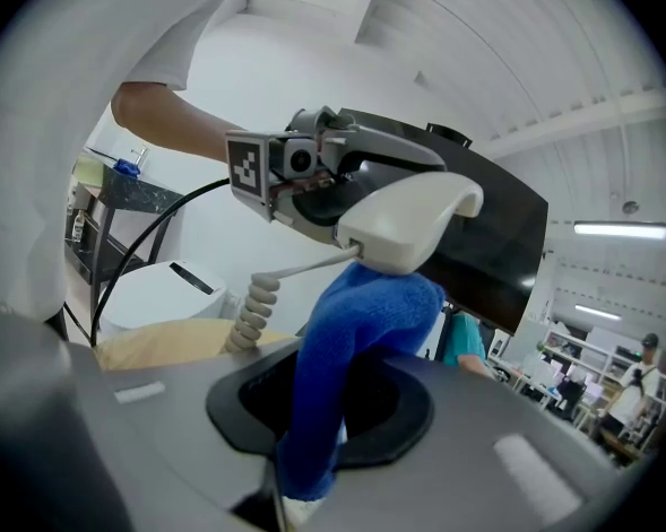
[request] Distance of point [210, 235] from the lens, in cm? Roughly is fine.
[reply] Depth: 97 centimeters.
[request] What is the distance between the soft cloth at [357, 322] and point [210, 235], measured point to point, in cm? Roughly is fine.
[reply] The distance is about 123 centimeters.
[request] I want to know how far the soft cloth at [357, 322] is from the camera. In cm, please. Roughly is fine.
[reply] Roughly 8 centimeters.
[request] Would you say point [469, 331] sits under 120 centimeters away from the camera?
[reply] yes
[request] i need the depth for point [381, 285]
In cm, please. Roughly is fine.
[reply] Around 8 centimeters.
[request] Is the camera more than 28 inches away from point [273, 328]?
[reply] yes
